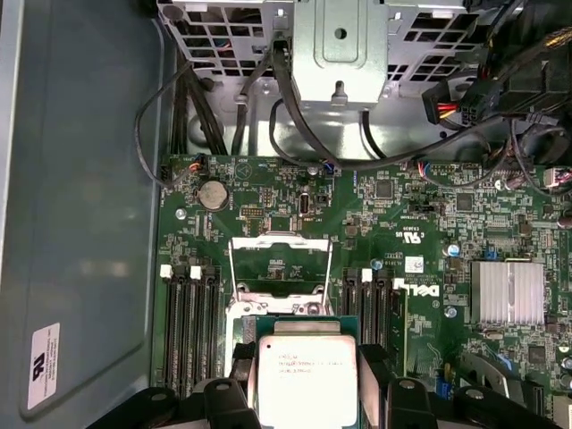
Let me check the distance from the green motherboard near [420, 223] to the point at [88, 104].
217 mm

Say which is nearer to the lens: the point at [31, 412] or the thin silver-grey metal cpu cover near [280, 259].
The point at [31, 412].

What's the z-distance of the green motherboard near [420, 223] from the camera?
About 254 mm.

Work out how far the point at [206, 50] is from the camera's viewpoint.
The camera is 233 mm from the point at [206, 50].

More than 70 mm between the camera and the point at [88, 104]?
Yes

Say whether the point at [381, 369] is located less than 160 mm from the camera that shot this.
Yes

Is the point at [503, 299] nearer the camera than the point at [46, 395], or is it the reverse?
The point at [46, 395] sits closer.

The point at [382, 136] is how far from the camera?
The point at [382, 136] sits about 271 mm away.

